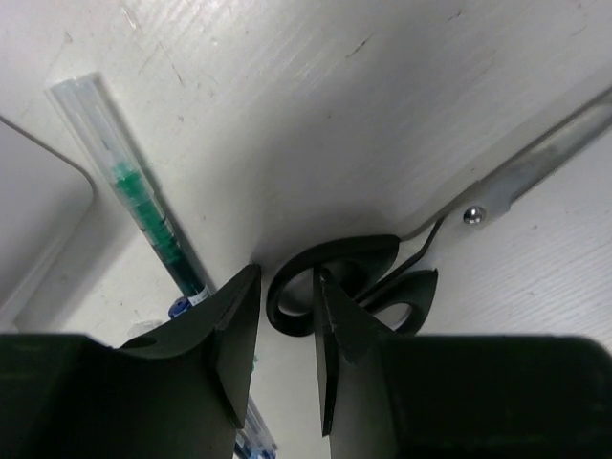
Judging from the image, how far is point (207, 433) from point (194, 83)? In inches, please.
3.5 in
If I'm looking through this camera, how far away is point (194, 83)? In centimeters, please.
10.7 cm
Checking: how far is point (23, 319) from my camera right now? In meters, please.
0.172 m
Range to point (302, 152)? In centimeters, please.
11.9 cm
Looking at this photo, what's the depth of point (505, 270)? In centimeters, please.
14.4 cm
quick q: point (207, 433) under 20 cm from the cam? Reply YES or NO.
YES
